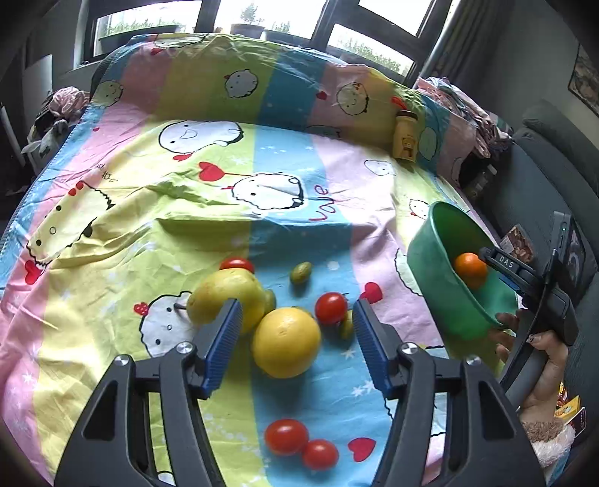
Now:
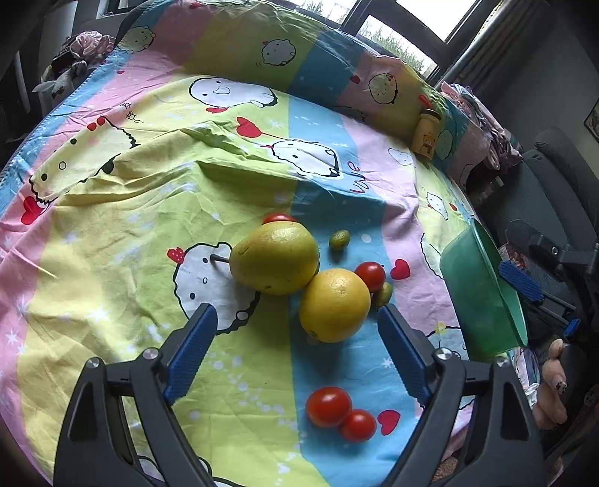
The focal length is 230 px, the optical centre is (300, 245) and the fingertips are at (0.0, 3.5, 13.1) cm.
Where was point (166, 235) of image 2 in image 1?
[132, 292]
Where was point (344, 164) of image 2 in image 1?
[310, 190]
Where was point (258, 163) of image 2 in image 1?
[215, 209]
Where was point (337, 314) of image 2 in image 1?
[278, 354]
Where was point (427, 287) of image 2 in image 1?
[402, 308]
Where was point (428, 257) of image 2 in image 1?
[403, 274]
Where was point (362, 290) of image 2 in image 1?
[305, 329]
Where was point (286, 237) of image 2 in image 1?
[225, 287]
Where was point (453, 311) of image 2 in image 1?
[434, 329]
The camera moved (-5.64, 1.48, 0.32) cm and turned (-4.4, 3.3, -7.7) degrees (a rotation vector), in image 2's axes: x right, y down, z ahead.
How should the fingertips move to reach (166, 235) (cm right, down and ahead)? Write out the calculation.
In image 1: (132, 292)
Lens distortion: too large to triangulate
Estimated depth: about 14.1 cm
Right of the camera: about -9.3 cm
Down from the camera: about -0.7 cm
Offset = (right, down, depth) - fingertips = (-9.3, -0.7, 14.1) - (0.0, 3.5, 13.1) = (-9.3, -4.2, 1.0) cm
Would closing now pinch that exact spot? no
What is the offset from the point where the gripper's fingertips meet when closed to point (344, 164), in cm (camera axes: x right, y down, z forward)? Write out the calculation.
In image 1: (310, 190)
Lens distortion: small
Without the rotation = (310, 190) rotated by (4.4, -3.3, 7.7) degrees = (305, 172)
Parallax in x = 305 - 344 = -39 px
Pixels from centre = 305 - 300 = 5 px
Depth = (focal length * move right - pixels from centre * move ahead) / parallax = (230 * (-5.64) - 5 * 0.32) / (-39) = (-1297.2 - 1.6) / (-39) = -1298.8 / (-39) = 33.3 cm
Right of the camera: about 6.7 cm
Down from the camera: about -12.3 cm
Offset = (right, down, depth) - fingertips = (6.7, -12.3, 33.3) - (0.0, 3.5, 13.1) = (6.7, -15.8, 20.2) cm
Would closing now pinch that exact spot? no
